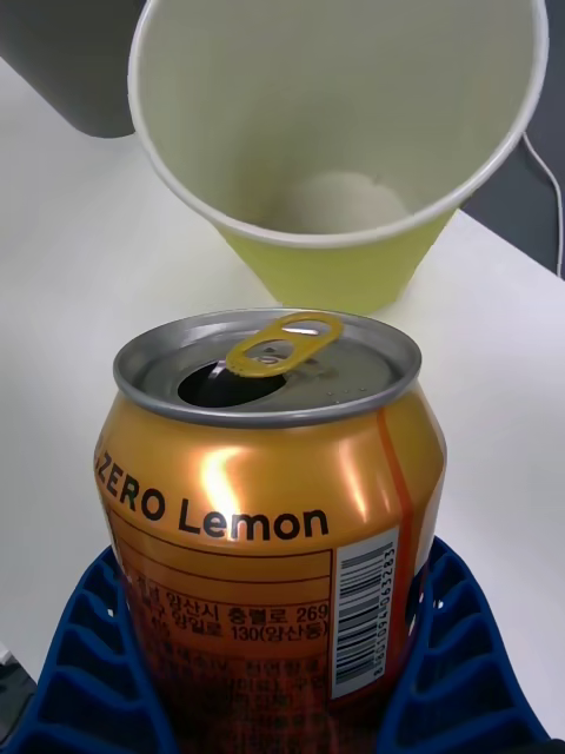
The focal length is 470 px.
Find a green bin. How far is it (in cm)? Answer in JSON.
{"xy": [343, 178], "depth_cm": 45.4}
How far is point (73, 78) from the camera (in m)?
0.428
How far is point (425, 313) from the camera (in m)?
0.435
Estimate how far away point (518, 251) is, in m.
0.428
